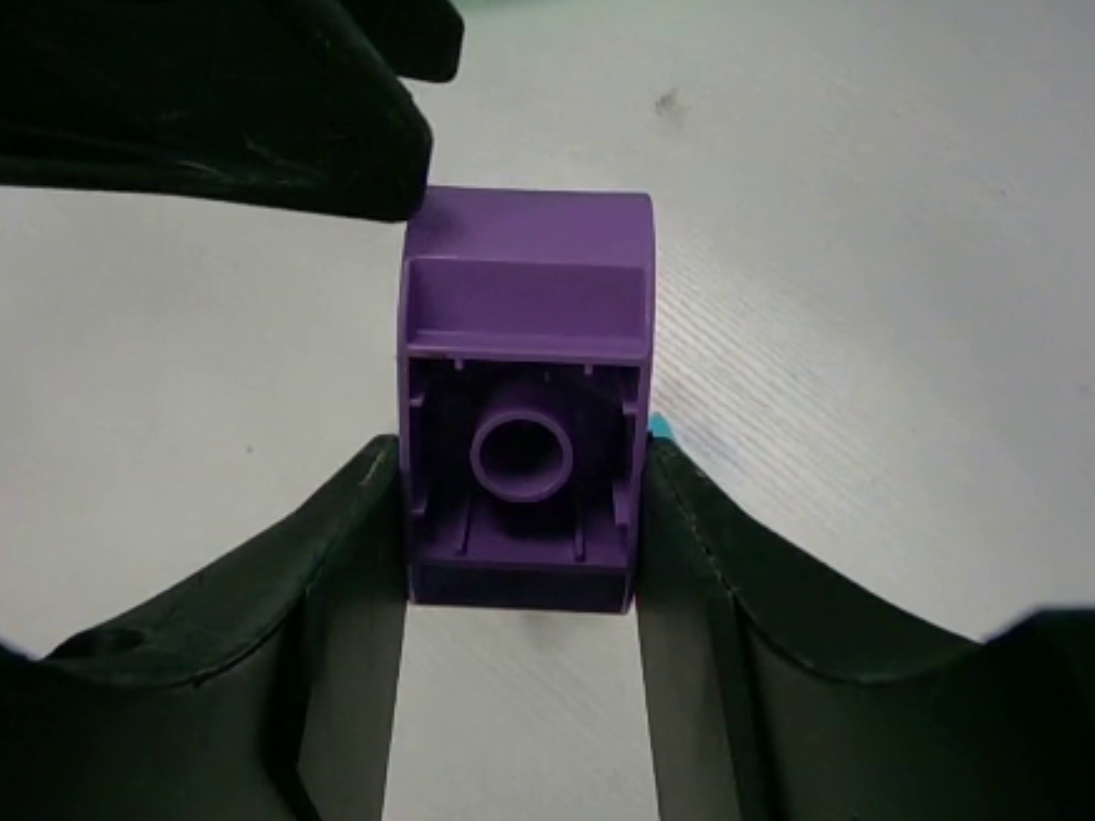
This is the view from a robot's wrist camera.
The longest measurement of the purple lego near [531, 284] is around 2 in.
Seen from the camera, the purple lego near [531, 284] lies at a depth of 5 in.
